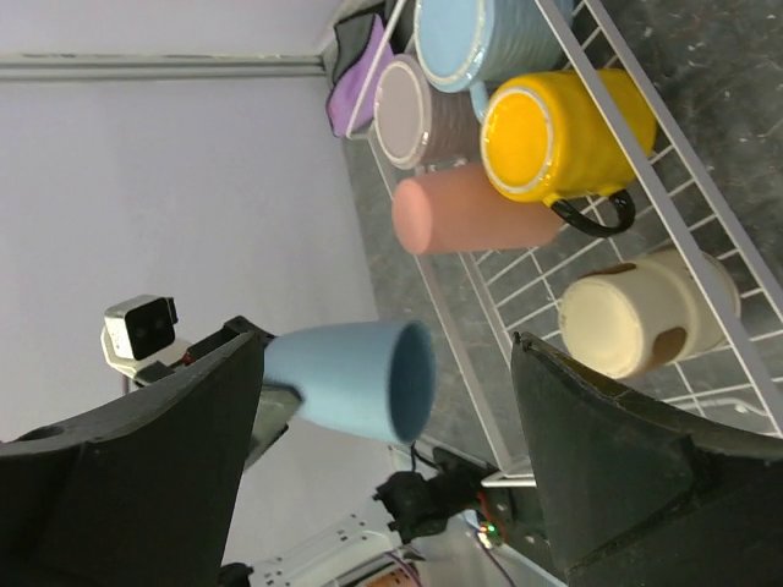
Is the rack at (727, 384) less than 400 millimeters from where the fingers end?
yes
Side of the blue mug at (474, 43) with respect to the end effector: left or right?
right
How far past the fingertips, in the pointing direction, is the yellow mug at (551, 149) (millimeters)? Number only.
172
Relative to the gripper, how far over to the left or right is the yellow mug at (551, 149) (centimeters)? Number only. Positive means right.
10.1
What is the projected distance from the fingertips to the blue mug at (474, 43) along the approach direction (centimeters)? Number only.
26.6
